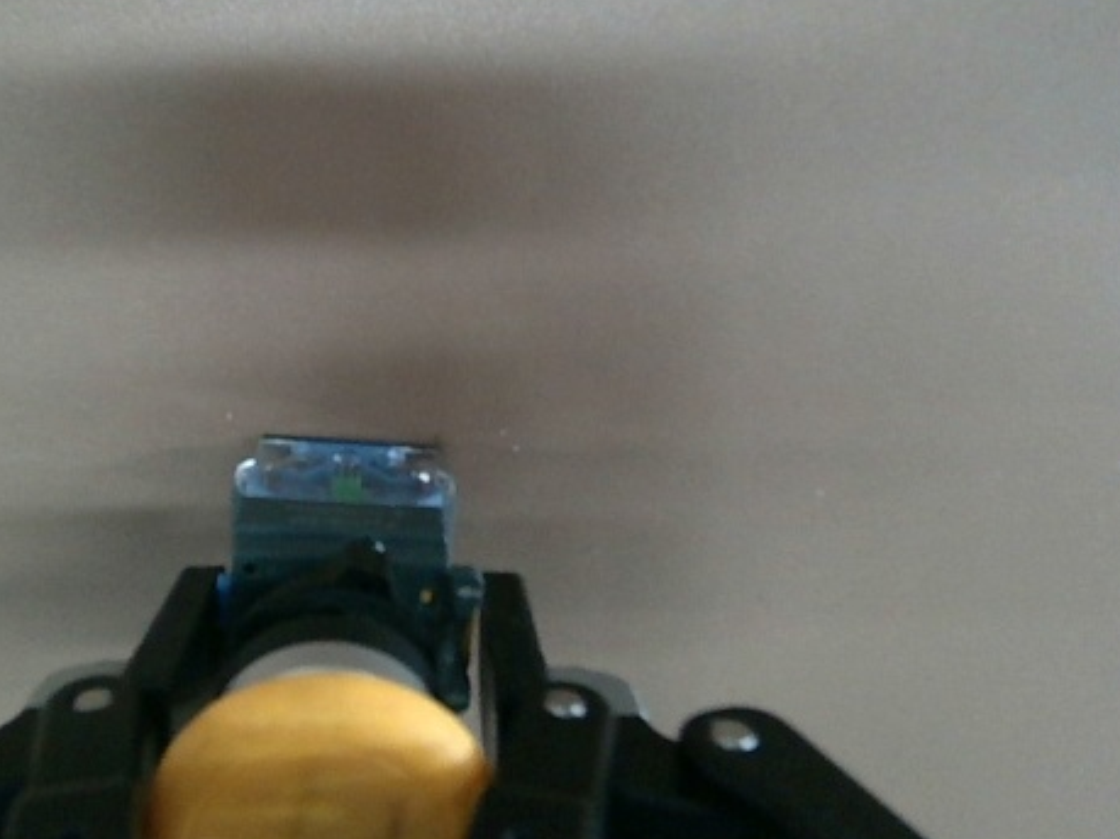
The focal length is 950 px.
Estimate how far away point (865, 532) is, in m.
0.181
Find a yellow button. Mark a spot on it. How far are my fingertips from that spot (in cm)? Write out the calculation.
Where the fingertips would meet: at (358, 627), depth ≈ 16.4 cm
Yellow button: at (303, 769), depth ≈ 10.2 cm
Ahead = object depth - fingertip depth = 10.2 - 16.4 = -6.2 cm
Right of the fingertips ≈ -0.2 cm
Down from the fingertips ≈ -0.7 cm
Total distance = √(ahead² + right² + down²) = √((-6.2)² + (-0.2)² + (-0.7)²) = 6.2 cm
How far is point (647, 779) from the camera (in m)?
0.108
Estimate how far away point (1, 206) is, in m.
0.161
